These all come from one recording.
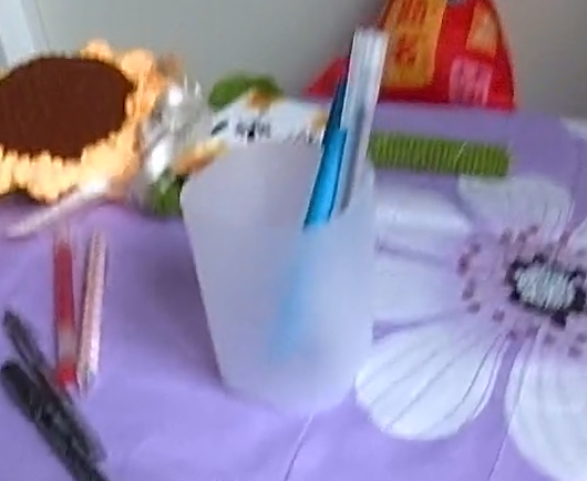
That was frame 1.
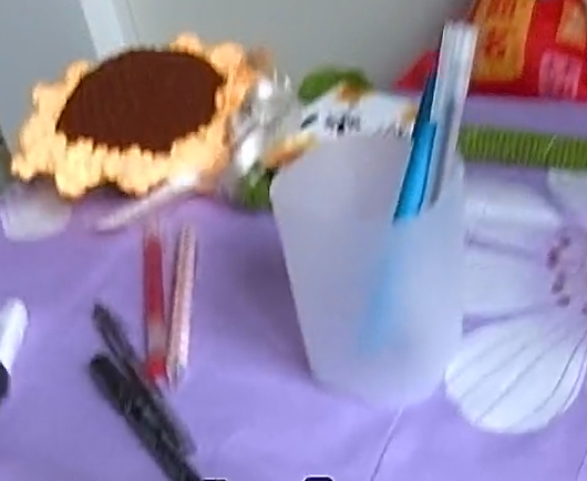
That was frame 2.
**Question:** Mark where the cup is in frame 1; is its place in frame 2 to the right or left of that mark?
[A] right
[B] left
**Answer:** A

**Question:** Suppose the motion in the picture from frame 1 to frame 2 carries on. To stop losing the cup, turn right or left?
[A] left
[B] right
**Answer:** B

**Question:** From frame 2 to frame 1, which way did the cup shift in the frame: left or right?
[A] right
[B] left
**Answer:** B

